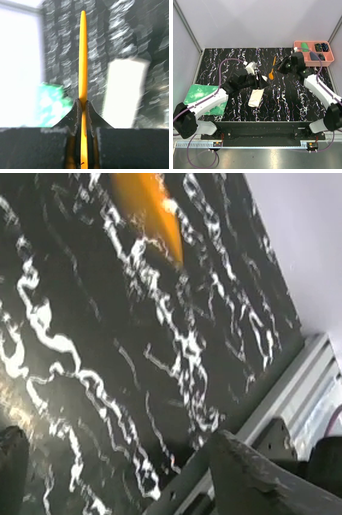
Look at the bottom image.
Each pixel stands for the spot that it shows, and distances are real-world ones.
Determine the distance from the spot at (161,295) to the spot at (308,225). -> ~309 millimetres
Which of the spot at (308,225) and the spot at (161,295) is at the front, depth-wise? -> the spot at (161,295)
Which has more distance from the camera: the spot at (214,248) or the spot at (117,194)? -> the spot at (214,248)
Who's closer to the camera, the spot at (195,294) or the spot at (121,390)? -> the spot at (121,390)
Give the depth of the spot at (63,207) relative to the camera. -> ~409 millimetres
